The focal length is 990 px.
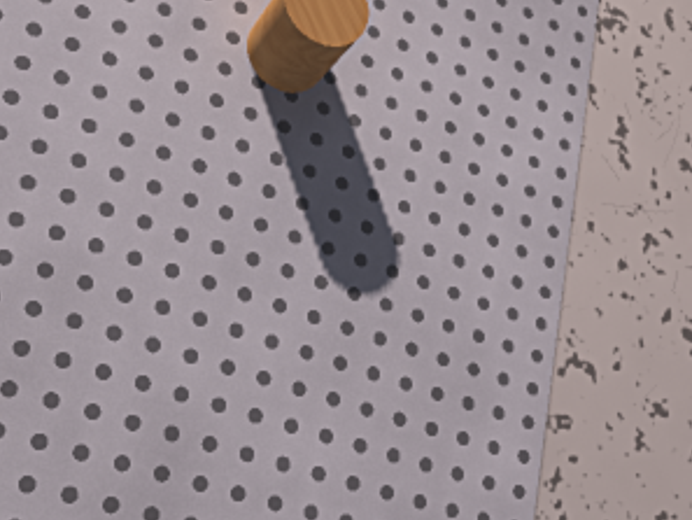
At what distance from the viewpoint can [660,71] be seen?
1.325ft

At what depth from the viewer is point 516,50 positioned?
374 mm

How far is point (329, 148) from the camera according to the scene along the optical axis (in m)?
0.328

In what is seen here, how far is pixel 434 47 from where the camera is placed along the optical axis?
14.08 inches

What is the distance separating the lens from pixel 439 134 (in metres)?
0.349

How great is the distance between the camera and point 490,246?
345 millimetres

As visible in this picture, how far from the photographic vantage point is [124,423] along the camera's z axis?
0.275m

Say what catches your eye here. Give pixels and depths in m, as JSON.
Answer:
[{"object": "cylinder", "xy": [308, 26], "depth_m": 0.297}]
